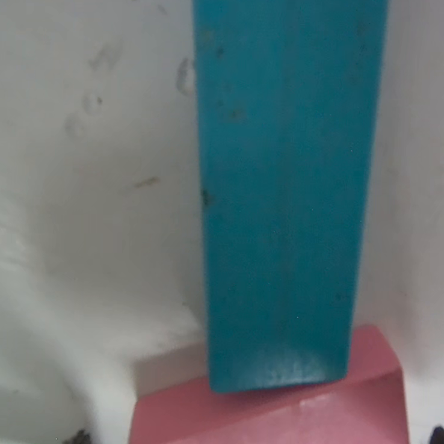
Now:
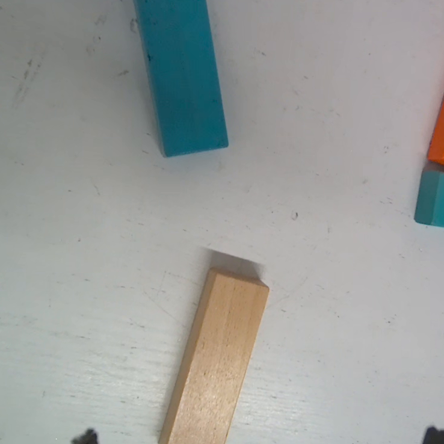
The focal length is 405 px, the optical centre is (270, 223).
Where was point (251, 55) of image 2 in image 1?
[440, 163]
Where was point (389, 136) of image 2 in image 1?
out of view
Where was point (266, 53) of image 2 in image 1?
out of view
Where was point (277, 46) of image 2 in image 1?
out of view
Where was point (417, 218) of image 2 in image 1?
out of view
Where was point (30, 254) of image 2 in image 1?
out of view
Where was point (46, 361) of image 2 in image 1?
out of view
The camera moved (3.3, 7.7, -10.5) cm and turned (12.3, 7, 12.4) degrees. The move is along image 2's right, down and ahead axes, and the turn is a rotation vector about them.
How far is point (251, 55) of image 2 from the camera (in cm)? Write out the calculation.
In image 1: (440, 163)
Lens distortion: small, but non-square pixels can throw off triangulation
Depth ≈ 19.5 cm
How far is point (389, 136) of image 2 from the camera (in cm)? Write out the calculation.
In image 1: out of view, so can't triangulate
Depth ≈ 22.6 cm
